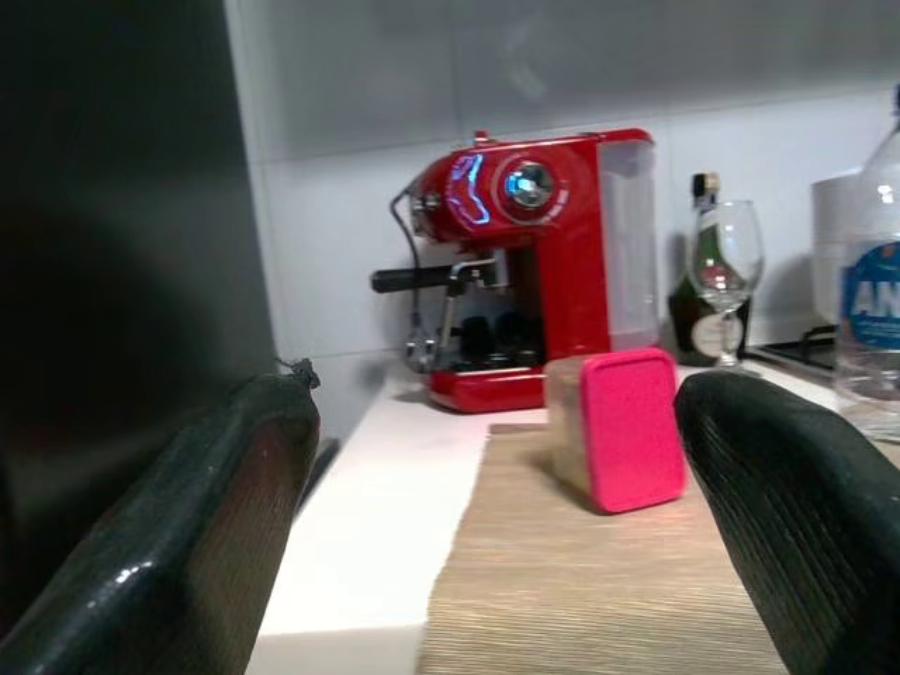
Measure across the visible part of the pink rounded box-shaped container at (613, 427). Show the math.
Actual size ≈ 9.1 cm
Opposite edges: (606, 352), (622, 512)
Size in the image = sqrt((622 - 606)^2 + (512 - 352)^2) = 161 px
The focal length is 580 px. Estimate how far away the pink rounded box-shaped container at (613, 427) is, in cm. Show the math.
Depth = focal length * actual size / size in the image = 580 * 9.1 / 161 = 32.8 cm
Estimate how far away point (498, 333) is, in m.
0.735
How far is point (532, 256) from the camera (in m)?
0.590
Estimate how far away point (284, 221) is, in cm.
78.8
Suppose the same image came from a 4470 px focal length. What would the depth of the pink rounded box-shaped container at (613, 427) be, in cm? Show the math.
Depth = focal length * actual size / size in the image = 4470 * 9.1 / 161 = 252.7 cm
